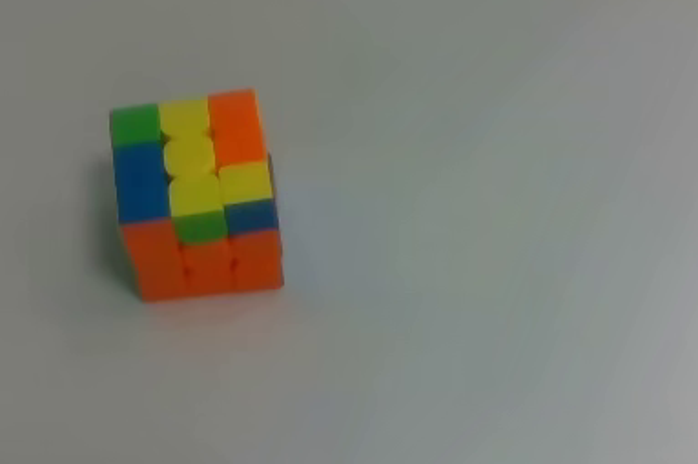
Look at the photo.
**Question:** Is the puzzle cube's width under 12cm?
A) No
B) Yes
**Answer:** B

